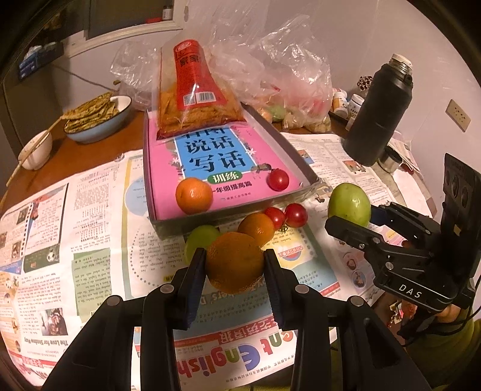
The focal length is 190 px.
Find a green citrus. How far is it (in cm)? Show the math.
Position in the image: (198, 238)
Opposite edges: (183, 252), (214, 226)
Size in pixels = √((214 - 183)² + (252 - 226)²) = 40 px
Physical size ≈ 4.0 cm
Distance from the camera = focal length × physical size / size in pixels = 190 × 4.0 / 40 = 19.0 cm
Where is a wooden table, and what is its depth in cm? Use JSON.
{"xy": [90, 150], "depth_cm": 28.5}
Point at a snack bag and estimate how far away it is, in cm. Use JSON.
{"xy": [195, 99], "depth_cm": 28.7}
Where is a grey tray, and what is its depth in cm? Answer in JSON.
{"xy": [304, 168], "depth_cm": 26.8}
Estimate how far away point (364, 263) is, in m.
0.213
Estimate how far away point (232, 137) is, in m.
0.329
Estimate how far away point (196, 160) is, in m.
0.277
